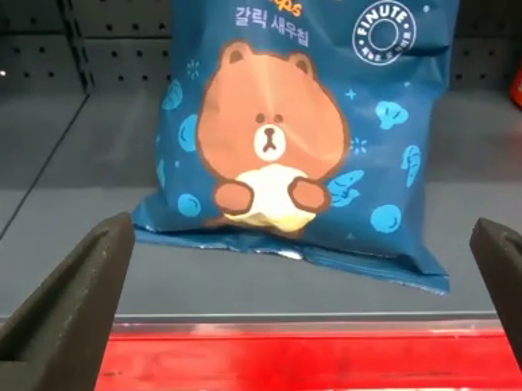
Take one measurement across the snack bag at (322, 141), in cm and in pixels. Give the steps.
Physical size ~ 14.2 cm
Edges: (158, 135), (427, 145)
Size in the image = sqrt((427 - 158)**2 + (145 - 135)**2) = 269 px
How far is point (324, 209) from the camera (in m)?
0.22
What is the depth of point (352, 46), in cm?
22.9
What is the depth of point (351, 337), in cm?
22.6
